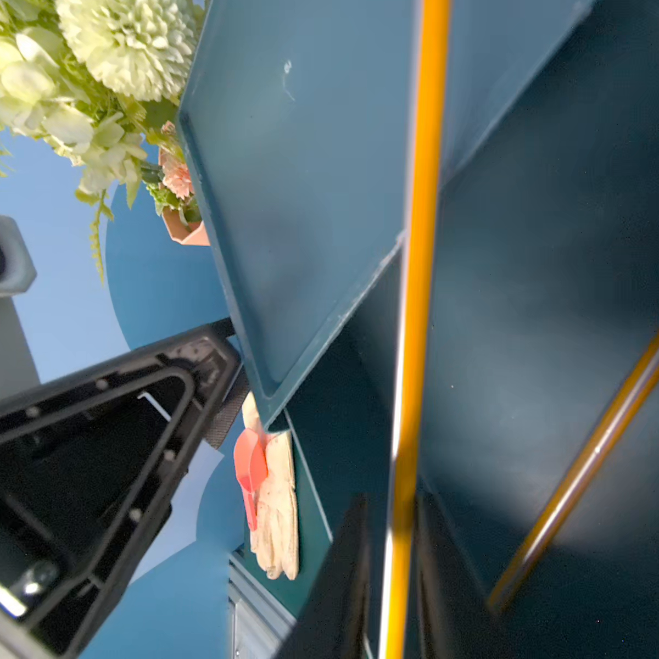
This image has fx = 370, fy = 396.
Vertical end effector aim correction toward the open teal drawer at (542, 284) (wrist cam): up
the open teal drawer at (542, 284) lateral side vs the fingertips: right
the open teal drawer at (542, 284) approach-axis distance ahead of gripper (centimetres): 7.0
